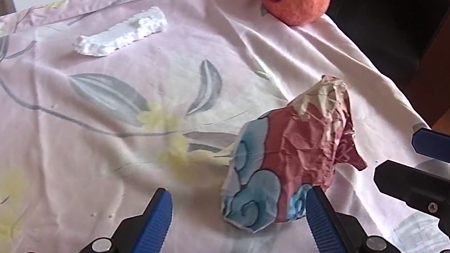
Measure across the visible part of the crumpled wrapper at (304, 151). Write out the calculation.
Real size ~ 9.7 cm
Endpoints: (221, 202), (352, 122)
Apparent size = sqrt((352 - 221)**2 + (202 - 122)**2) = 153 px
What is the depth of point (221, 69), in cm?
23.6
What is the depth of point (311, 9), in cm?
27.0
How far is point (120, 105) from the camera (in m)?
0.19
